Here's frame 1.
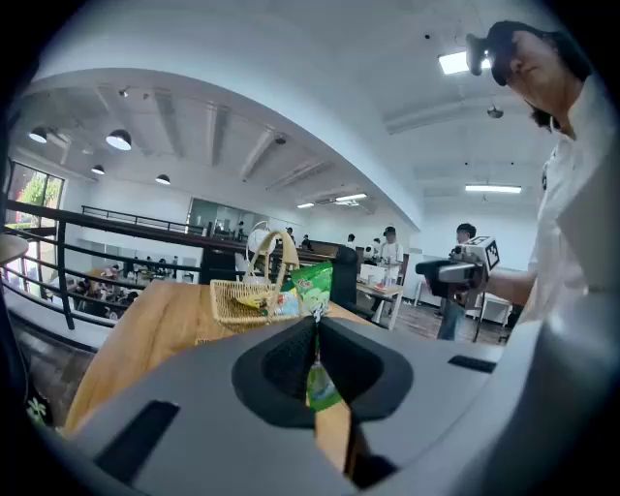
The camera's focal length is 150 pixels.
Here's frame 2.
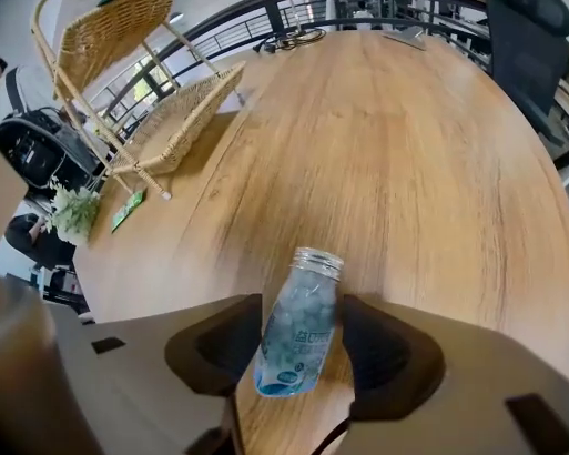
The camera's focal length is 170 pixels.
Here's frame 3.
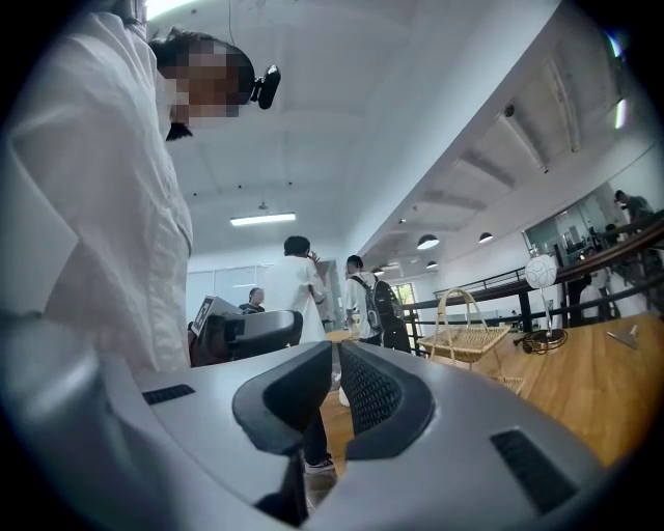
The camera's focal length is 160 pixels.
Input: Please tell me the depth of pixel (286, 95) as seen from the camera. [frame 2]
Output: Pixel (286, 95) sits about 0.22 m away.
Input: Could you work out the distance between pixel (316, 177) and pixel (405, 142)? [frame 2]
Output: About 0.10 m.
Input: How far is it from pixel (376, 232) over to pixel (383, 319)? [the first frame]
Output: Around 3.01 m, point to point.
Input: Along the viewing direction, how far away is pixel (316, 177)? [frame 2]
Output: Approximately 0.15 m.
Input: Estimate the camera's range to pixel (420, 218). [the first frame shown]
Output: Approximately 3.54 m.
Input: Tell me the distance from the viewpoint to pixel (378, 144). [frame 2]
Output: 0.14 m or so.
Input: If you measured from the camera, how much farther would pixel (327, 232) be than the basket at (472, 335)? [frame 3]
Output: Pixel (327, 232) sits 3.72 m further back.
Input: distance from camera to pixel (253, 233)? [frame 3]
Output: I'd say 3.61 m.
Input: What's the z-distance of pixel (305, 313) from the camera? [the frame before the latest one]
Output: I'd say 0.09 m.
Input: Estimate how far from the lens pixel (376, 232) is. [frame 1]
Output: Depth: 4.71 m.
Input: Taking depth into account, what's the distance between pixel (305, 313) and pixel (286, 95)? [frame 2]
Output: Roughly 0.28 m in a straight line.
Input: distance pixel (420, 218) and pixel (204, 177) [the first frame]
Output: Straight line: 7.25 m.
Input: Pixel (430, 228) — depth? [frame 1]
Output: 3.56 m, roughly.
